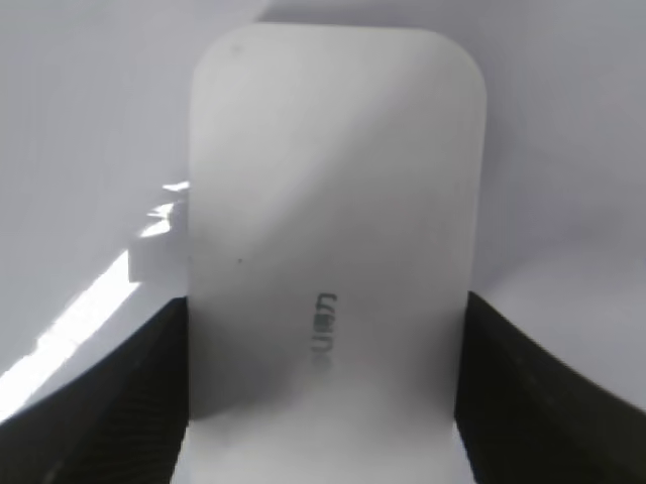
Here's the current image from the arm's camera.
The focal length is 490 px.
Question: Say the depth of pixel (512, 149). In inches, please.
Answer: It's 5.5 inches away.

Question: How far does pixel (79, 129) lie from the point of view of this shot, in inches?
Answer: 5.2 inches.

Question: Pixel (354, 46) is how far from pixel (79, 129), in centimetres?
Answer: Looks like 8.0 centimetres.

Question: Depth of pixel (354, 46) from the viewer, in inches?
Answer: It's 3.8 inches away.

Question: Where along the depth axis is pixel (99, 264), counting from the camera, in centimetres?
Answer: It's 14.0 centimetres away.

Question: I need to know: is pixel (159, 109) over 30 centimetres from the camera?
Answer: no

